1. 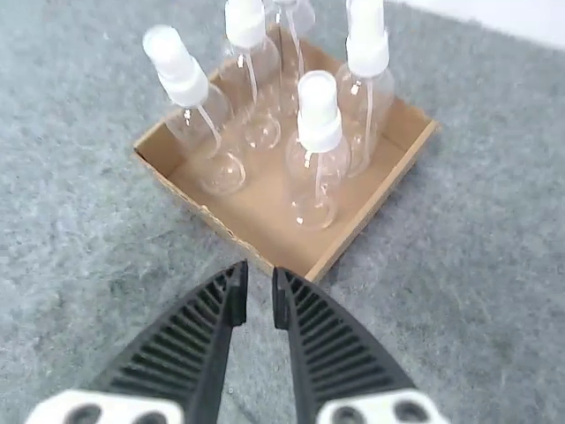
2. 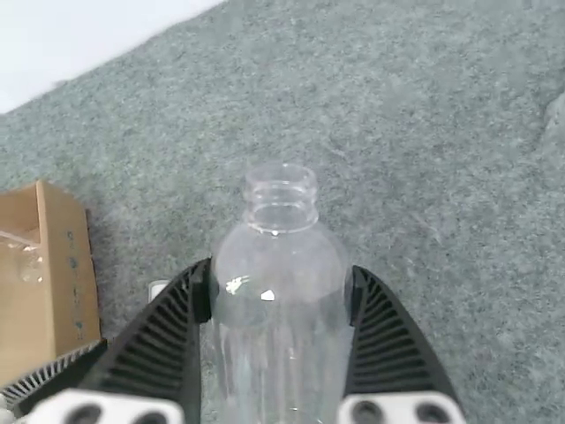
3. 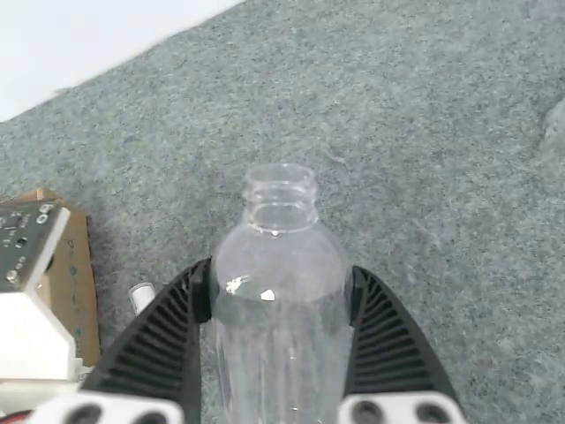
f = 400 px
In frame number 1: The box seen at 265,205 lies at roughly 33 cm from the camera.
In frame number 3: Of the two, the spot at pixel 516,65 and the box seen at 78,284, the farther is the spot at pixel 516,65.
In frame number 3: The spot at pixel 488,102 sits 37 cm from the camera.
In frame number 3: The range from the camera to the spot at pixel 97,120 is 43 cm.
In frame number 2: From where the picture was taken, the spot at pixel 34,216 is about 34 cm away.
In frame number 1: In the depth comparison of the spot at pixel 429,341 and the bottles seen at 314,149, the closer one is the bottles seen at 314,149.
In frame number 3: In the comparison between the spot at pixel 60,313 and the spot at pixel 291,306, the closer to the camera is the spot at pixel 291,306.
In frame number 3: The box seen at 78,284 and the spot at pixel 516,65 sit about 43 cm from each other.
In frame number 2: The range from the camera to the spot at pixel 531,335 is 25 cm.
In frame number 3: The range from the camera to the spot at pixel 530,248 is 29 cm.
